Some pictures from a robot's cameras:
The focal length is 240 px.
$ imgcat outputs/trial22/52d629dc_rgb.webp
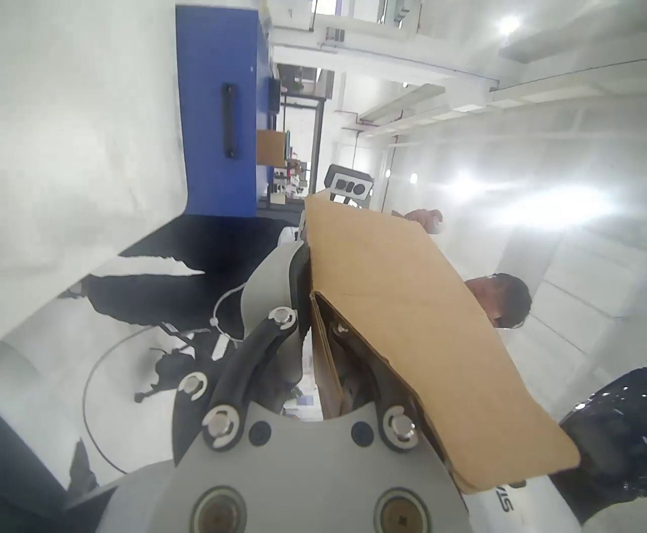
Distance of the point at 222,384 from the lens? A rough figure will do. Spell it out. seven centimetres
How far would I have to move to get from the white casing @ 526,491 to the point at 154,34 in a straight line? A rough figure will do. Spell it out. eighty-one centimetres
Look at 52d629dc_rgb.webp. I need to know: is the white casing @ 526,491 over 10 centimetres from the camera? yes
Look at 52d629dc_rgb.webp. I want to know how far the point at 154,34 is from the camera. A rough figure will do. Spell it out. thirty-five centimetres
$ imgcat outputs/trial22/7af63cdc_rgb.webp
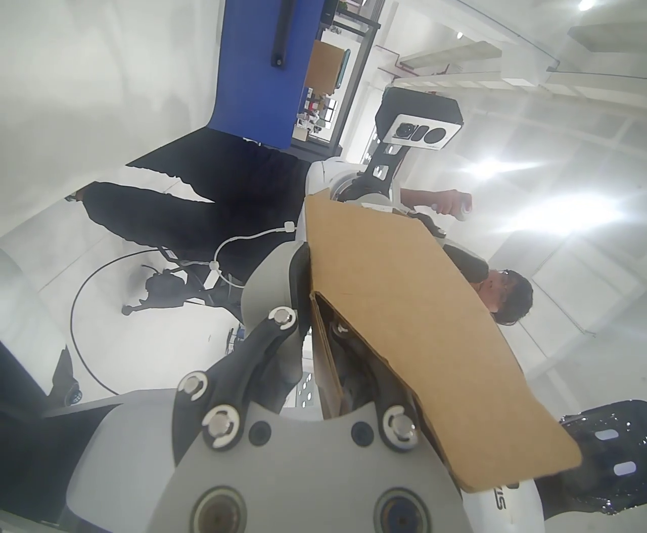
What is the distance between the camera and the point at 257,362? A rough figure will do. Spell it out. eight centimetres
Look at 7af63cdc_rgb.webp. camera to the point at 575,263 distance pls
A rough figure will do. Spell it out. four hundred nine centimetres
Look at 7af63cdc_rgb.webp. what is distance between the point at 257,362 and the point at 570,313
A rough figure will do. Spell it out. five hundred eighty-nine centimetres
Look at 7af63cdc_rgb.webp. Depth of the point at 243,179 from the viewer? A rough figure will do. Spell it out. seventy-one centimetres
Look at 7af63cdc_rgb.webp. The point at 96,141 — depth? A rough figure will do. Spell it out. twenty centimetres
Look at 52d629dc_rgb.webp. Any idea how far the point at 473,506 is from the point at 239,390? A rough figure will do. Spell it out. thirty-five centimetres
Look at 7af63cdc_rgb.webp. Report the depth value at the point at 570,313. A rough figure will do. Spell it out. three hundred eighty-seven centimetres
